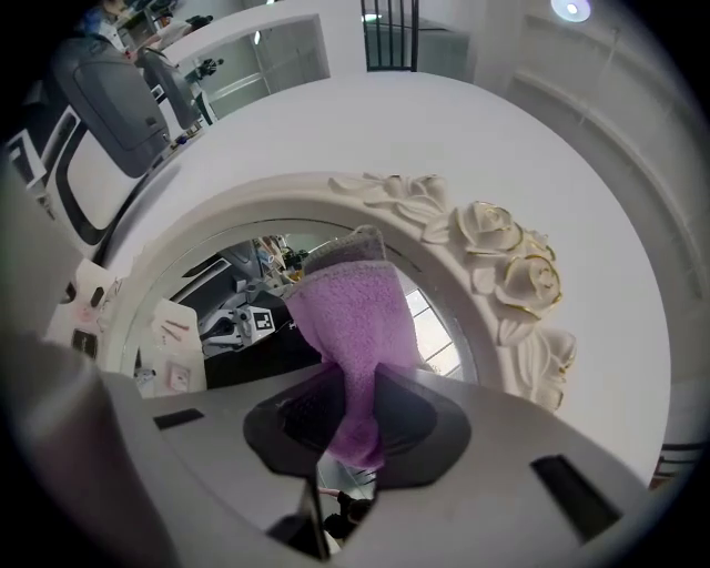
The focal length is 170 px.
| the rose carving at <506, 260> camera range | 9.1 cm |
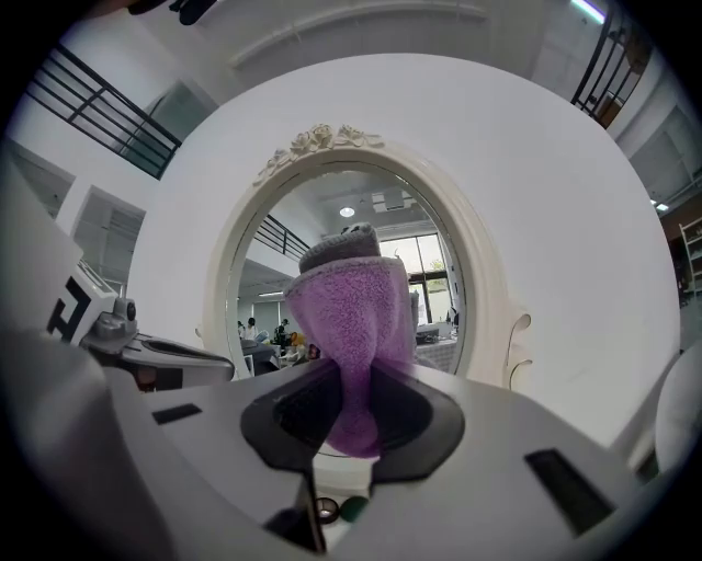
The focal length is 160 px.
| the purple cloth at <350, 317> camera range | 9.6 cm |
